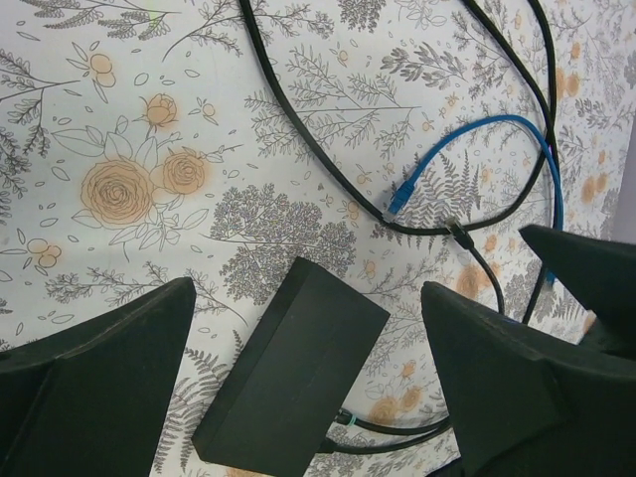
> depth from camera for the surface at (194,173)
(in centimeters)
25.3 cm
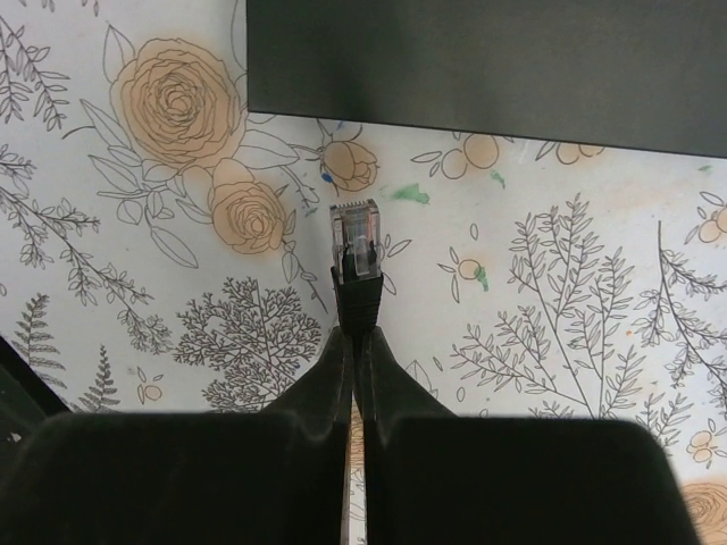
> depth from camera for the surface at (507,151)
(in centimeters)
14.8 cm
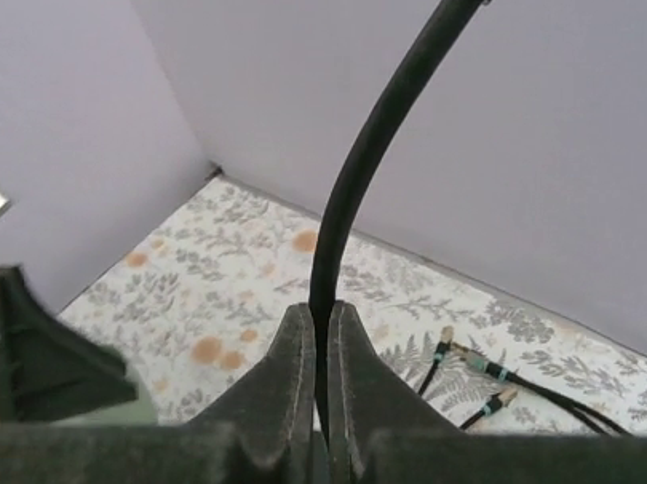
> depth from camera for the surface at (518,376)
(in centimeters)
64.4 cm
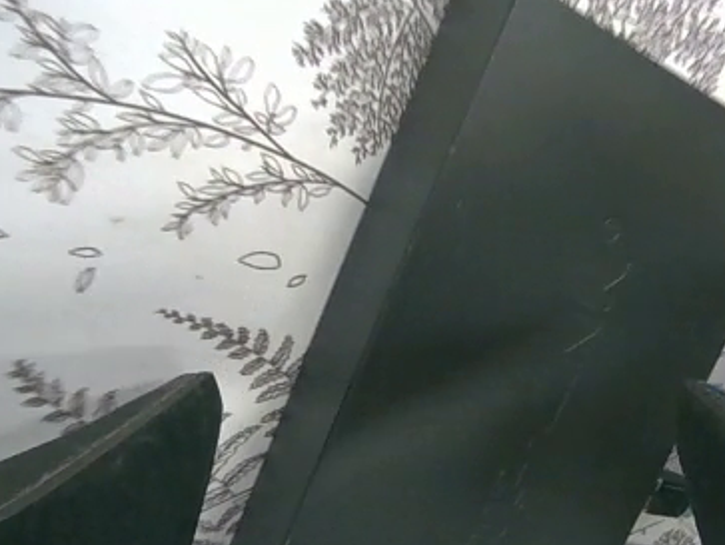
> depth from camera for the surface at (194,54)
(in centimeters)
15.0 cm
